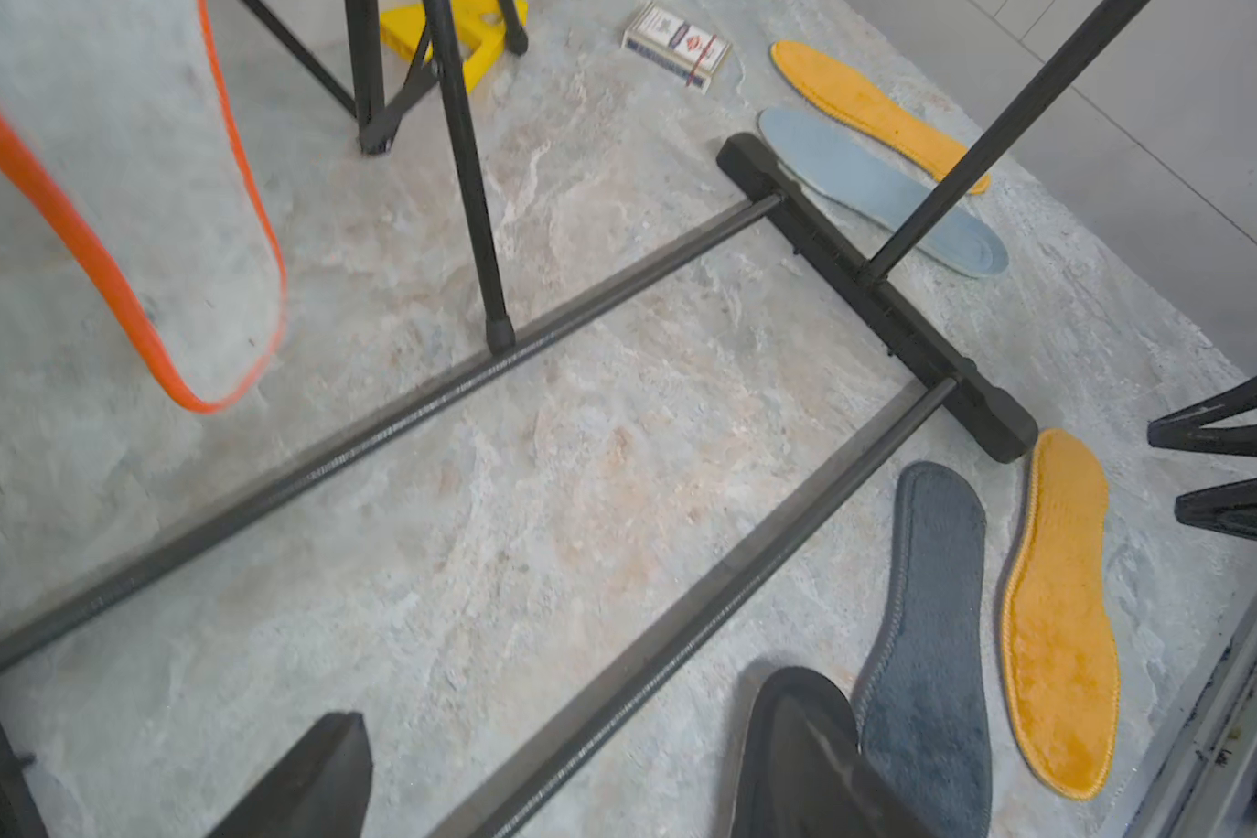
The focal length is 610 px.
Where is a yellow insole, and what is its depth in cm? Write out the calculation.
Location: (1059, 646)
Edges: (1045, 431), (1068, 795)
Size in the image = √((1068 − 1045)² + (795 − 431)²) = 365 px
True size ≈ 23.0 cm
Depth = focal length × true size ÷ size in the image = 610 × 23.0 ÷ 365 = 38.4 cm
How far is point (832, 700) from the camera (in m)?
0.329
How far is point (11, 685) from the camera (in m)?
0.264
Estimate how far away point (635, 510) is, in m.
0.365
